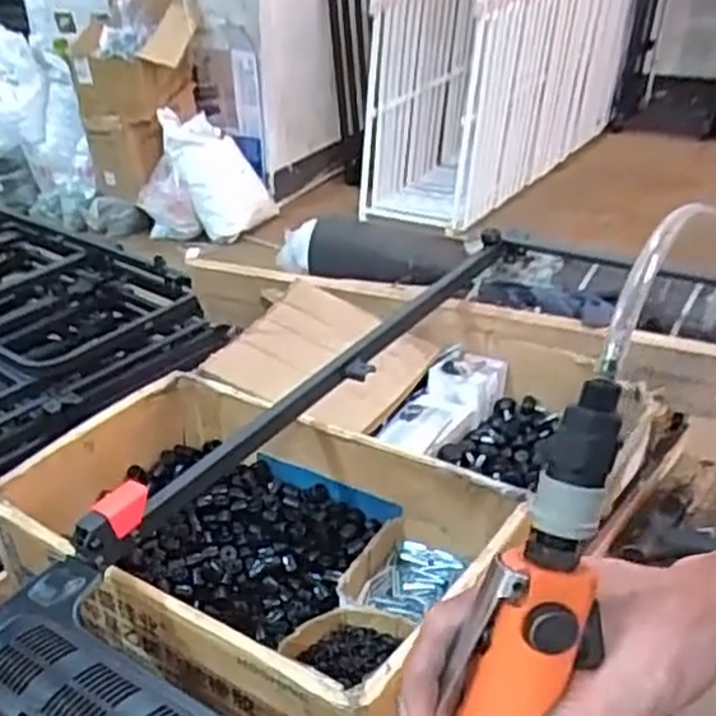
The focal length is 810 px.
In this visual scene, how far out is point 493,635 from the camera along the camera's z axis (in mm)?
316

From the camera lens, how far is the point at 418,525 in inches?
37.65

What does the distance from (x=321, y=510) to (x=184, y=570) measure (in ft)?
0.63

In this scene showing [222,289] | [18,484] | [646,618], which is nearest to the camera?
[646,618]

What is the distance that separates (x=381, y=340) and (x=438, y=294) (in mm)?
161

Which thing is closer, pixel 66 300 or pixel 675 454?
pixel 675 454

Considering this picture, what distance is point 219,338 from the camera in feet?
6.33

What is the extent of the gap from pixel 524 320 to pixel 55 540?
0.72 meters

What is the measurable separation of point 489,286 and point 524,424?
236 millimetres

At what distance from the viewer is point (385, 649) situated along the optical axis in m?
0.82

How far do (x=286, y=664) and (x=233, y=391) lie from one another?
492 millimetres

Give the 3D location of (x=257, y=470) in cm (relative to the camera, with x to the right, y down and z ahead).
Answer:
(-13.2, 14.9, 106.0)

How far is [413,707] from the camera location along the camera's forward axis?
317 mm

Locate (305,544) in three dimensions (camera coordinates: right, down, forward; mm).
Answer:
(-64, 228, 973)

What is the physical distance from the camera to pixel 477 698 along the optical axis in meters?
0.32

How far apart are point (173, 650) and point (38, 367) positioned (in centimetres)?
107.9

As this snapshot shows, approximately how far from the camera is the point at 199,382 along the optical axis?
42.92 inches

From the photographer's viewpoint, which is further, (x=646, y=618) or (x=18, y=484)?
(x=18, y=484)

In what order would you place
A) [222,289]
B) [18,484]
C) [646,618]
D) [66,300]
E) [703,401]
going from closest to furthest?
[646,618] → [18,484] → [703,401] → [222,289] → [66,300]

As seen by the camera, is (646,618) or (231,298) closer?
(646,618)

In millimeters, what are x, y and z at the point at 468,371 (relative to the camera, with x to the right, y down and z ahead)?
(149, 27, 1194)

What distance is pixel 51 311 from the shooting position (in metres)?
2.34

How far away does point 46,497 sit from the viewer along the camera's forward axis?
3.158 ft
